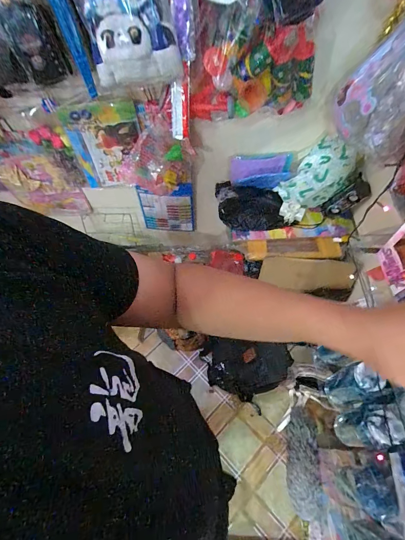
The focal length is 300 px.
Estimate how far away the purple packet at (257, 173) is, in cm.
118.3
